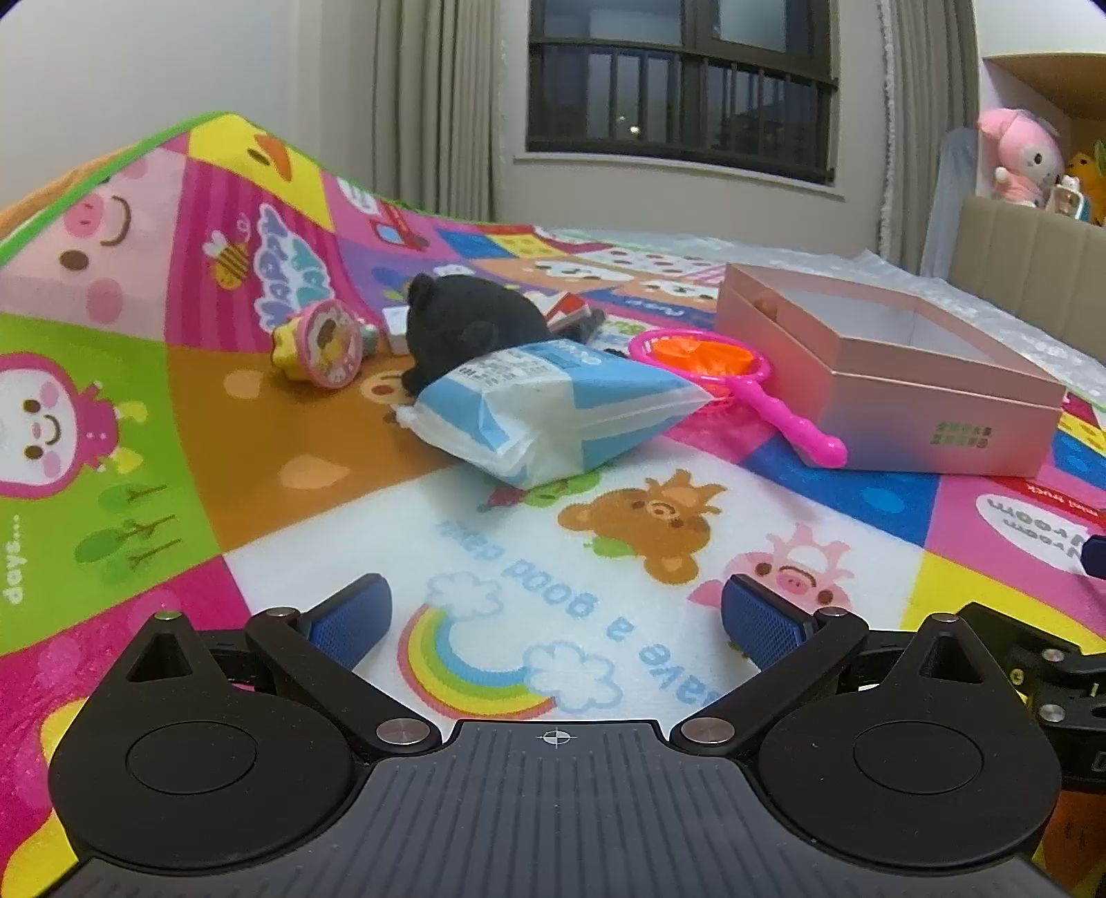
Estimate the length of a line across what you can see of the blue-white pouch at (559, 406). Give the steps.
Actual size: about 10.6 cm
Edges: (431, 444), (672, 374)
Size in the image = sqrt((672 - 431)^2 + (444 - 374)^2) = 251 px
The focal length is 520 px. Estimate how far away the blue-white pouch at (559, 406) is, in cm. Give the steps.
Depth = focal length * actual size / size in the image = 520 * 10.6 / 251 = 22.0 cm
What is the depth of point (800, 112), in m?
1.777
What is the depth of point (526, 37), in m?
1.607
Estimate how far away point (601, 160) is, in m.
1.875
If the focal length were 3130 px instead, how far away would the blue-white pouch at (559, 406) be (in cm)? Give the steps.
Depth = focal length * actual size / size in the image = 3130 * 10.6 / 251 = 132.2 cm
